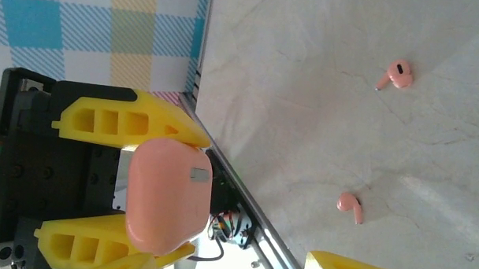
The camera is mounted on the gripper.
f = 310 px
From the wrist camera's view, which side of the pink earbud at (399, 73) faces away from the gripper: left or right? Right.
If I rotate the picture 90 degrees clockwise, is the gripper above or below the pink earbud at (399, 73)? Above.
